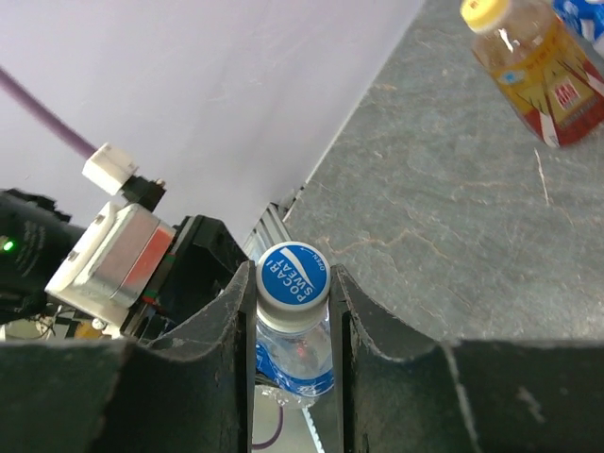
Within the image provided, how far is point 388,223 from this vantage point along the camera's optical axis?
53.1 centimetres

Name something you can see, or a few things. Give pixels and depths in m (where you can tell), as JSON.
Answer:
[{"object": "yellow cap", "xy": [487, 12]}, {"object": "amber bottle", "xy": [537, 85], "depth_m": 0.301}]

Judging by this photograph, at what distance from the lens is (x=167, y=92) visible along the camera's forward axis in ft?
2.067

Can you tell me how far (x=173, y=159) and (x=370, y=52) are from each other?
432 mm

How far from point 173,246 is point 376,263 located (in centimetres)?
35.5

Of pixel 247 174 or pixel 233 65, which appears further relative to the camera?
pixel 247 174

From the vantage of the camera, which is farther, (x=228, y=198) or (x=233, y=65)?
(x=228, y=198)

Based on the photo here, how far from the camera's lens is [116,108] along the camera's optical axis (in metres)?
0.617

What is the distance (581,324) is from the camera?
0.316 m

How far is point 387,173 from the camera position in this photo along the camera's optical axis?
1.848 feet

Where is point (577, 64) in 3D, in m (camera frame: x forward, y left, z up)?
(0.298, -0.226, 0.133)

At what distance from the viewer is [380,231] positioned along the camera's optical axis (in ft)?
1.763

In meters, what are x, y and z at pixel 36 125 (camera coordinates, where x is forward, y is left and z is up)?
(0.591, 0.427, 0.166)

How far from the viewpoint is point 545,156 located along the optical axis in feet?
1.258

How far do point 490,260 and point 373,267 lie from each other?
16.7 centimetres

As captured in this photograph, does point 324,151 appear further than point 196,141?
Yes

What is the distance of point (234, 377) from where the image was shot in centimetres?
7.2

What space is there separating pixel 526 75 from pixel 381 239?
0.282 meters
